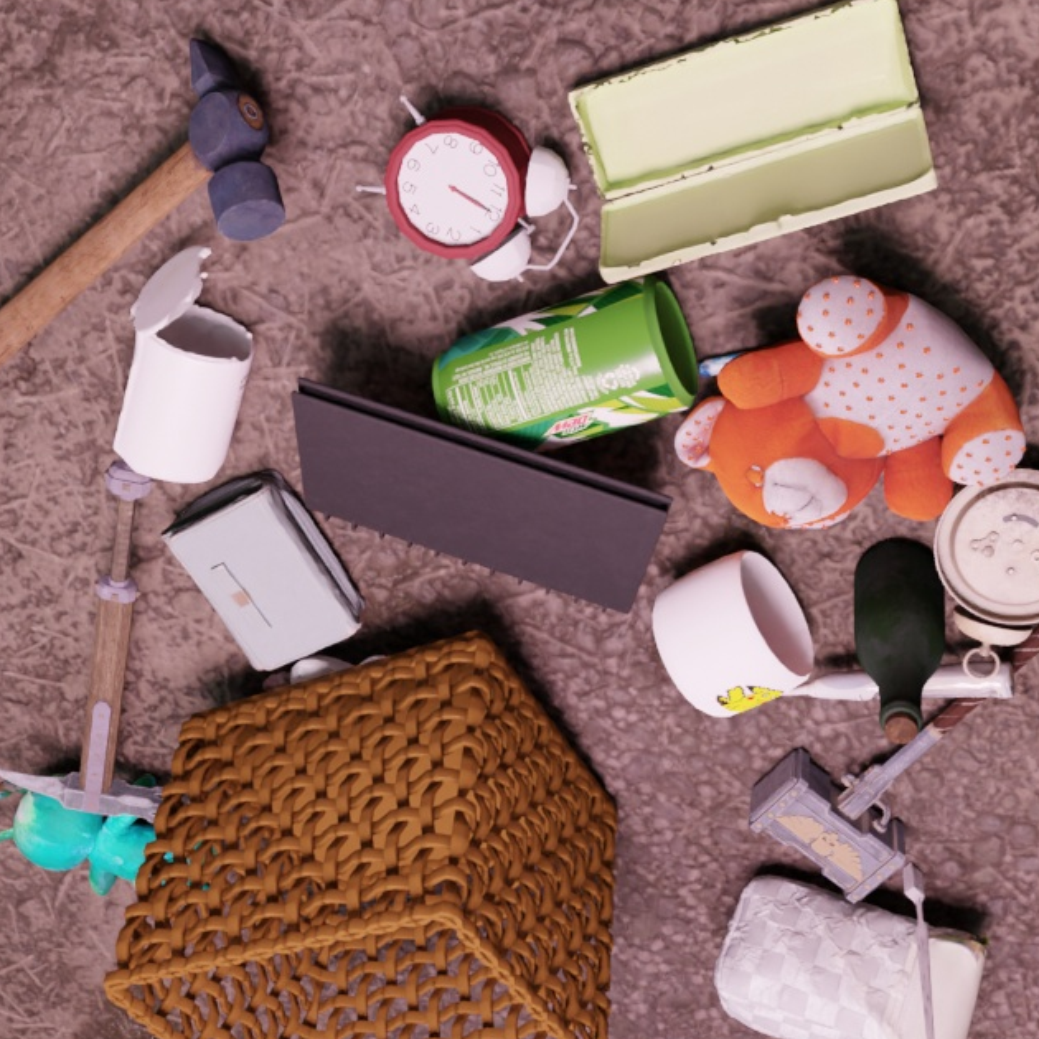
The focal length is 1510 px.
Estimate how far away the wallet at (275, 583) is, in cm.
105.6
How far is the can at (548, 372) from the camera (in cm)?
91.3
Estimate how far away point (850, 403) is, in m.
0.83
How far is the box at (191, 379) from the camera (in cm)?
97.1
